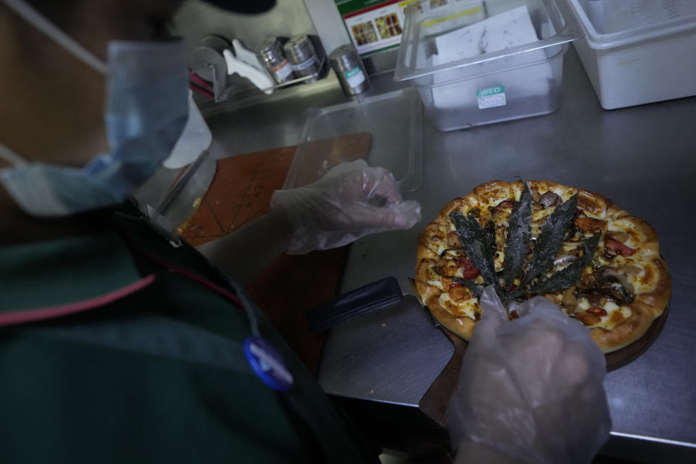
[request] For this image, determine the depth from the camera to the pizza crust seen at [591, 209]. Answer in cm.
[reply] 54.9
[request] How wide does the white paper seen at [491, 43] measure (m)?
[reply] 0.168
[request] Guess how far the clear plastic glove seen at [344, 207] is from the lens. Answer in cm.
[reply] 62.4
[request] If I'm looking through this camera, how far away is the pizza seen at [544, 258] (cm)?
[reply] 51.6
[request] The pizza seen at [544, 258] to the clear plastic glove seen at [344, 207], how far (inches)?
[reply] 9.8
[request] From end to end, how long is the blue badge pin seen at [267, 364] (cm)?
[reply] 5.3
